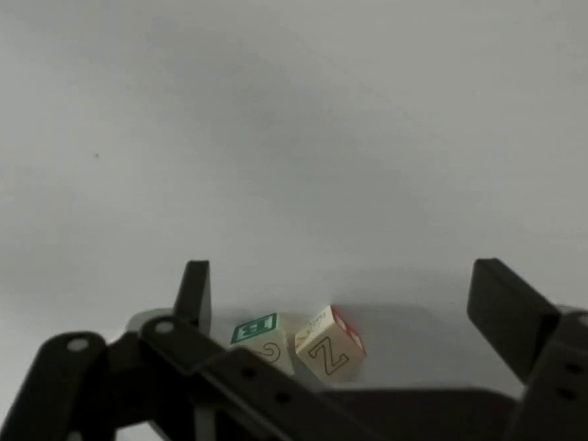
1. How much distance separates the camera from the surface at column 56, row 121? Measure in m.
about 0.293 m
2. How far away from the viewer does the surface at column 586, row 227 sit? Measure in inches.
about 12.2 in
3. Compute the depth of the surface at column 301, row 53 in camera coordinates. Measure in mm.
about 289 mm
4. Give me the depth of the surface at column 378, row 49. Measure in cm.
about 29.0 cm
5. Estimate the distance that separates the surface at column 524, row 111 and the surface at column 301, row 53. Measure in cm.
about 13.5 cm
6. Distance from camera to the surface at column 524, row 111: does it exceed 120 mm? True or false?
true
